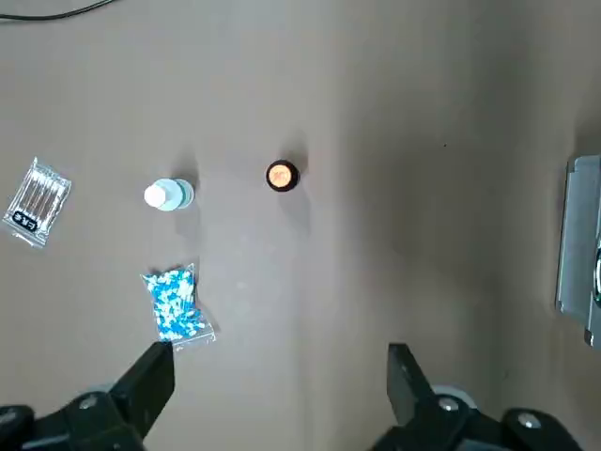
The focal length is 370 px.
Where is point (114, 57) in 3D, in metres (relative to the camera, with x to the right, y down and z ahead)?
(-0.290, -0.267, 0.556)

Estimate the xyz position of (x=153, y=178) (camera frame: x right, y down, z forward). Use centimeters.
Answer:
(-23.7, -8.2, 57.8)

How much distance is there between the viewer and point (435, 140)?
0.561 m

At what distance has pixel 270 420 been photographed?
625mm

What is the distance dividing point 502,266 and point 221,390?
0.511m

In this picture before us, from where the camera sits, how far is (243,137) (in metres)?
0.567

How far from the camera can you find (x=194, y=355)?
2.014 feet

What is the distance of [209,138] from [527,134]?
491 millimetres

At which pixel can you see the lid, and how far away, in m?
(577, 246), 0.537 m

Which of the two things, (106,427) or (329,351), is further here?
(329,351)

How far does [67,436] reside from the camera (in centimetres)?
8.3

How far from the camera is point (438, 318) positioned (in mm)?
596

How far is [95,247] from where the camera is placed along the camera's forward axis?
59.4 cm

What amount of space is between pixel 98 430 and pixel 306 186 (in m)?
0.509

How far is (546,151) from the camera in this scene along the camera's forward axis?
0.559 m

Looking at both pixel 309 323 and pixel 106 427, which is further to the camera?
pixel 309 323

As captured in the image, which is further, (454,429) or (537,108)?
(537,108)

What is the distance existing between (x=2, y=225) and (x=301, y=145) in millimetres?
508
